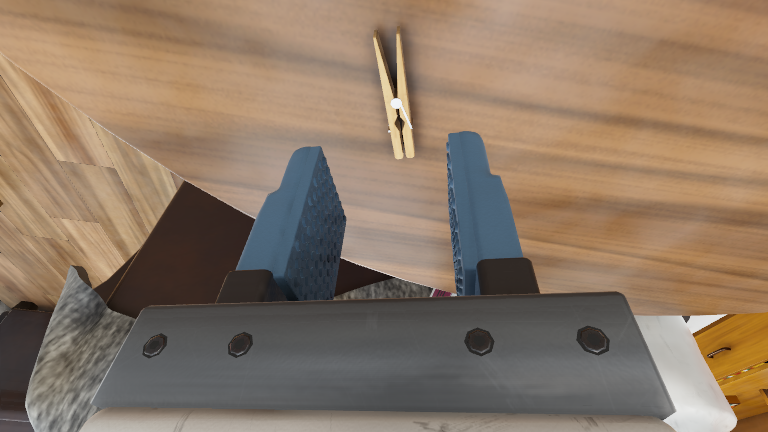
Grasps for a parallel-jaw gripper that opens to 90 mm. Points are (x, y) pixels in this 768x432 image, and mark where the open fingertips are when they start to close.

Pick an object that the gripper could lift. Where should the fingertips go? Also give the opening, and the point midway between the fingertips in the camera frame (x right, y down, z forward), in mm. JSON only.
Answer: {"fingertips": [[366, 101], [429, 93]], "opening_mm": 35, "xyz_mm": [7, -65, 196]}

